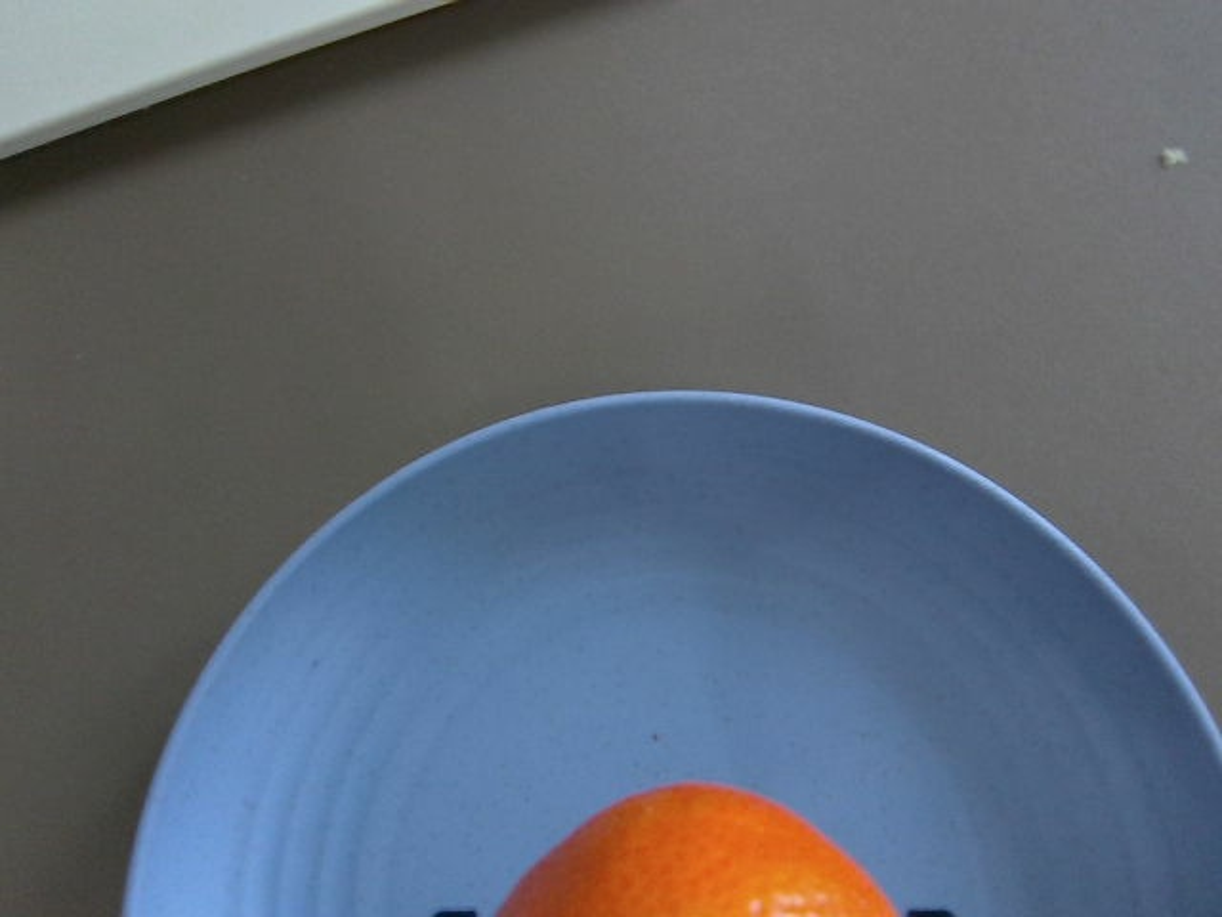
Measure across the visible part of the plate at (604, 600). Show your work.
True size ≈ 19.8 cm
Opposite edges: (216, 654), (1169, 654)
Apparent size = 1169 - 216 = 953 px
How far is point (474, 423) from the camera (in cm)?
21.7
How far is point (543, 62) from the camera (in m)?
0.23
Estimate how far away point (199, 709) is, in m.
0.18
